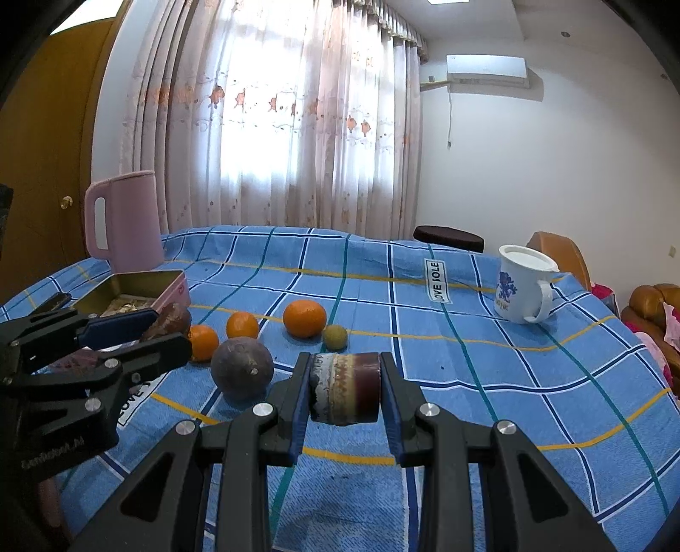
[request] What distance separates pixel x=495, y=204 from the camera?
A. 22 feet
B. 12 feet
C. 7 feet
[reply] C. 7 feet
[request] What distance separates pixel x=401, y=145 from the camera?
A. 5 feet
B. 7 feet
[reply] B. 7 feet
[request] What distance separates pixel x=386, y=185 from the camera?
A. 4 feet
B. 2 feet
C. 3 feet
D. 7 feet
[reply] D. 7 feet
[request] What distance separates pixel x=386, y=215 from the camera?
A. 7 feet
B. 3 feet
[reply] A. 7 feet
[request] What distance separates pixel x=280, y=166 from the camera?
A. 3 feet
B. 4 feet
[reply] B. 4 feet
